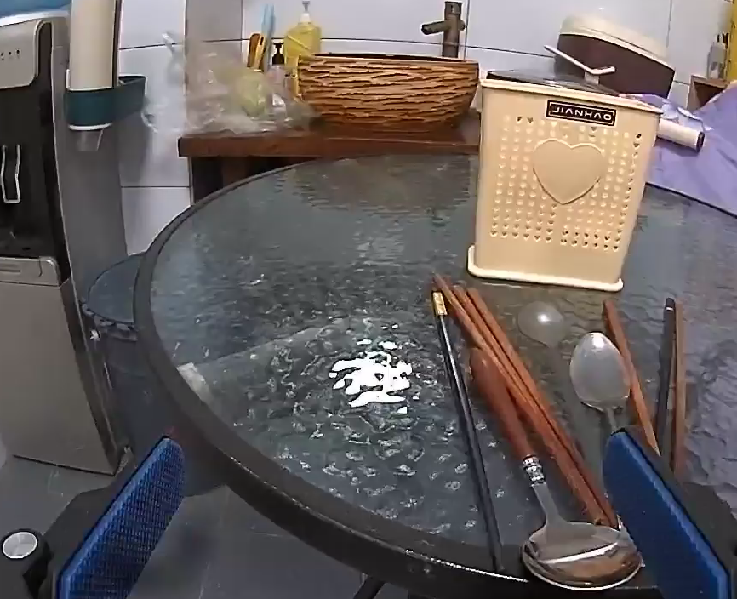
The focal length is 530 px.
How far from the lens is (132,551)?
8.3 cm

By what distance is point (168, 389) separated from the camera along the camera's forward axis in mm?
285

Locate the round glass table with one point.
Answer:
[312, 308]

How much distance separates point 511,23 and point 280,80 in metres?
0.631

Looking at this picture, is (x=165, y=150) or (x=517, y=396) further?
(x=165, y=150)

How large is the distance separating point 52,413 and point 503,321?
101.5 cm

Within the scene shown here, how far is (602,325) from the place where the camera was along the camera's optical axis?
36.4 cm

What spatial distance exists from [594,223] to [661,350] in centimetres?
11.7

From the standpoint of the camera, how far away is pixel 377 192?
634mm

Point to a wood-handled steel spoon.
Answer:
(580, 555)

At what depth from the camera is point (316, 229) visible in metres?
0.519

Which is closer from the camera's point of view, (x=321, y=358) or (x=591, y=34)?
(x=321, y=358)

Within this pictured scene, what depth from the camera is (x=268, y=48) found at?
1218 mm

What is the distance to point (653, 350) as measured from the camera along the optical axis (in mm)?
333

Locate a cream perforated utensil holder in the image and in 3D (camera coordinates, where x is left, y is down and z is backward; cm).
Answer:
(559, 189), at (-14.7, -8.5, -37.8)

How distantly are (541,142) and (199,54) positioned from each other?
0.828 metres

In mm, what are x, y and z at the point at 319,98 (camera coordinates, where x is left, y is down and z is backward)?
(100, -397, -978)

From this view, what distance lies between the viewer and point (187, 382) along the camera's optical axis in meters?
0.293

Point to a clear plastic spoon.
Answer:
[539,322]

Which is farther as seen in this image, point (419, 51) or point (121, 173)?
point (419, 51)

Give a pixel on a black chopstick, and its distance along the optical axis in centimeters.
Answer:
[470,427], 26.2 centimeters

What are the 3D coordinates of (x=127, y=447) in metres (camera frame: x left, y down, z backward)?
(0.558, 0.343, -1.082)
